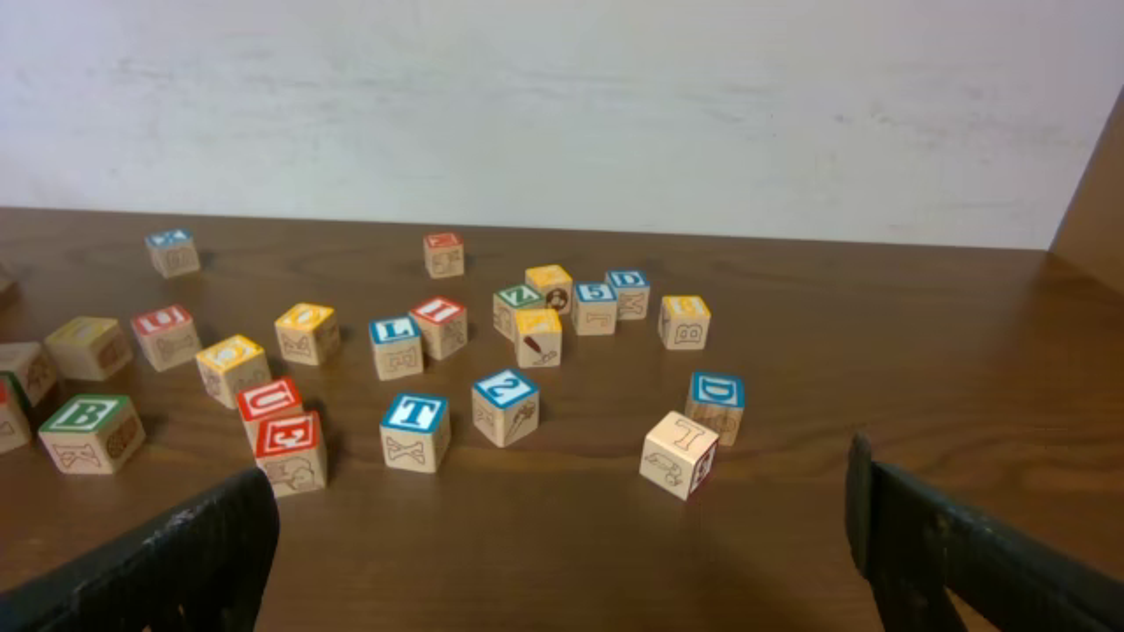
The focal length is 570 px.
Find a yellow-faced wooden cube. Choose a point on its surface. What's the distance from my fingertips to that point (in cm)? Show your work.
Where the fingertips would meet: pixel (555, 523), depth ≈ 9.5 cm
Yellow-faced wooden cube: pixel (88, 343), depth ≈ 35.9 cm
Ahead = object depth − fingertip depth = 35.9 − 9.5 = 26.4 cm
Right of the fingertips ≈ -29.7 cm
Down from the fingertips ≈ -1.6 cm
Total distance = √(ahead² + right² + down²) = √(26.4² + (-29.7)² + (-1.6)²) = 39.8 cm
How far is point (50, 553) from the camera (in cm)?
26.6
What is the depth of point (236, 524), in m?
0.081
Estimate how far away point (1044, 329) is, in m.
0.493
